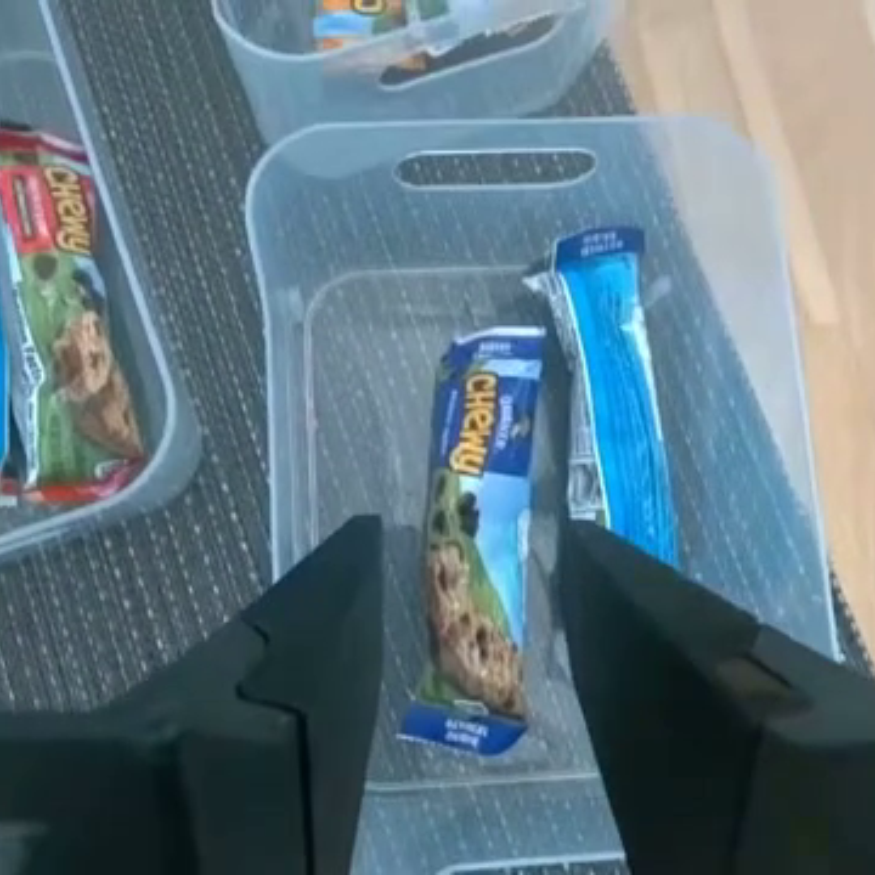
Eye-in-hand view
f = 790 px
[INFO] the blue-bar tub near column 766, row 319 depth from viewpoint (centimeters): 28.3
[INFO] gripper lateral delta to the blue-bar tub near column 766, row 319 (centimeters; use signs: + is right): 12.2
